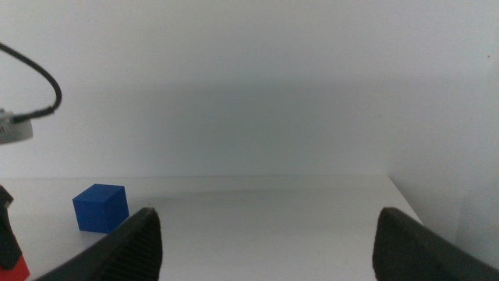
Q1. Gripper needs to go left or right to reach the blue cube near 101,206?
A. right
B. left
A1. B

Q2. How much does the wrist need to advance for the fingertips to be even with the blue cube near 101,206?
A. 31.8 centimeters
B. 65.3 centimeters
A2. A

